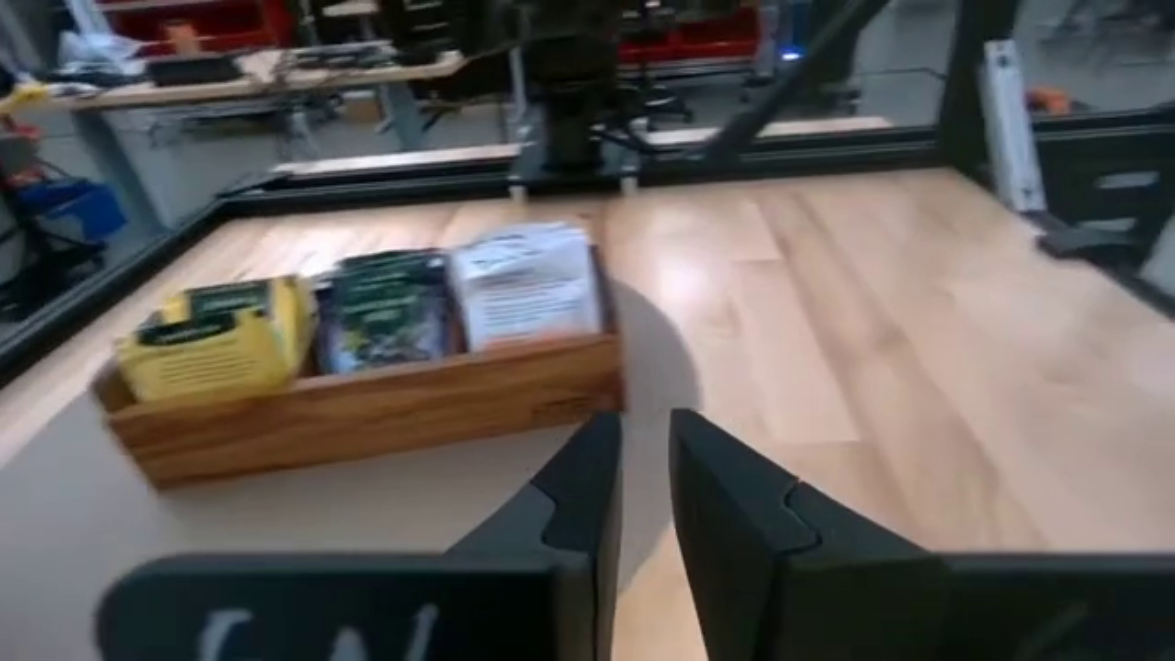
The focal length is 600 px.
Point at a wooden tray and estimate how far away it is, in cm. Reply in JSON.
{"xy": [516, 388], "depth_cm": 28.9}
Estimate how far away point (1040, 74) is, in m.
3.076
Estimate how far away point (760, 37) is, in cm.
356.2
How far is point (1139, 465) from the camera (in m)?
0.255
